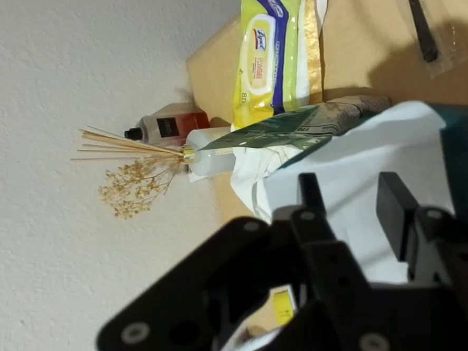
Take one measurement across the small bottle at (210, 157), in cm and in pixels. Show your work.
Real size: about 7.7 cm
Edges: (207, 129), (212, 175)
Size in pixels = sqrt((212 - 207)^2 + (175 - 129)^2) = 46 px
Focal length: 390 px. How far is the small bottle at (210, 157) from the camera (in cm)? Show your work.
Distance from the camera = focal length * real size / size in pixels = 390 * 7.7 / 46 = 65.3 cm
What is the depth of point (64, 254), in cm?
58.8
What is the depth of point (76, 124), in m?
0.633
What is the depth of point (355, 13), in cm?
46.3
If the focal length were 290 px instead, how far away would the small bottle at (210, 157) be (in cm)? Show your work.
Distance from the camera = focal length * real size / size in pixels = 290 * 7.7 / 46 = 48.5 cm
